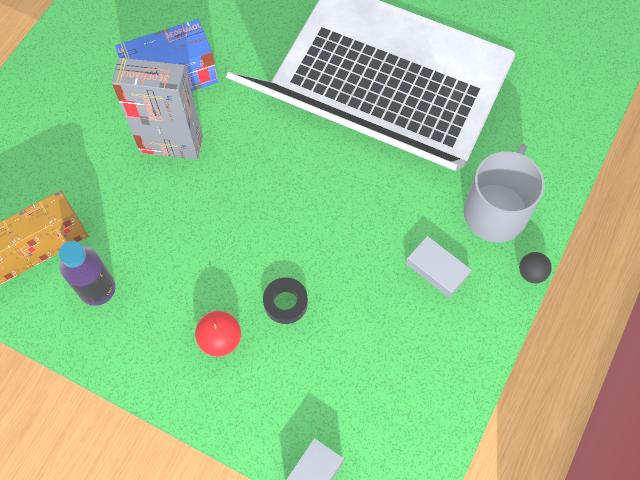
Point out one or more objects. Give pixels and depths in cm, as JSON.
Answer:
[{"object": "bottle", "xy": [86, 273], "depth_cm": 105.7}, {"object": "ball", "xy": [535, 267], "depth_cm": 112.3}]

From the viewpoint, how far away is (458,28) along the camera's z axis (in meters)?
1.323

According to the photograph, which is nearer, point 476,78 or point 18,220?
point 18,220

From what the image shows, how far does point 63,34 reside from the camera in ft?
4.330

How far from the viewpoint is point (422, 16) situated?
4.329 ft

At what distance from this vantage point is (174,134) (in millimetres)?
1171

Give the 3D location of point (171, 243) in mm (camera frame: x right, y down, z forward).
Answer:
(-208, 5, 1181)

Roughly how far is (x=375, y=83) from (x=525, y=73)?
0.763ft

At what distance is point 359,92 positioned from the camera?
1.262m

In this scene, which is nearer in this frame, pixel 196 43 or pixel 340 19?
pixel 196 43

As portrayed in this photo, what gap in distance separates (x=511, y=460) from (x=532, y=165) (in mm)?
879

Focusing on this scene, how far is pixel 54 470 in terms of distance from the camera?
1778 millimetres

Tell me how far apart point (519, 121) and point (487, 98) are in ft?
0.192

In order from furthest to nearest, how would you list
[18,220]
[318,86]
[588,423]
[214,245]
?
[588,423] > [318,86] > [214,245] > [18,220]

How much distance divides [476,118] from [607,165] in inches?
36.97

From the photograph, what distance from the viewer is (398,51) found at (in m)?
1.292

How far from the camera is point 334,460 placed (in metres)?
1.023

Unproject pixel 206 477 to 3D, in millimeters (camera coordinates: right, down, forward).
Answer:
(-238, 499, 1772)
